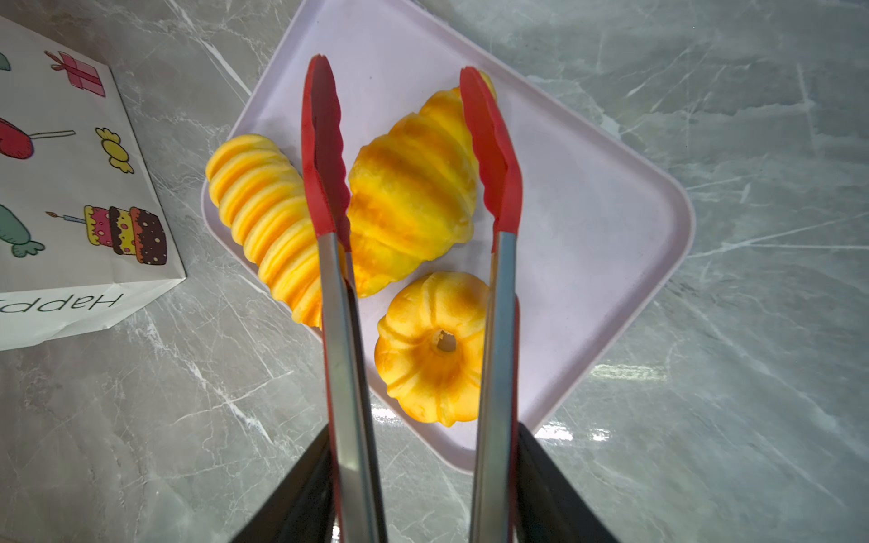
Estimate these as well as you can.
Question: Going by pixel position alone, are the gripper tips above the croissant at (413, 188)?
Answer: No.

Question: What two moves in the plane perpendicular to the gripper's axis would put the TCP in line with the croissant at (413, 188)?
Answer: 0.8 centimetres to the left; 4.9 centimetres up.

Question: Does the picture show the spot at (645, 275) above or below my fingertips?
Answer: Above.

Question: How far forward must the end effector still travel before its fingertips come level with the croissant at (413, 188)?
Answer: About 10.2 centimetres.

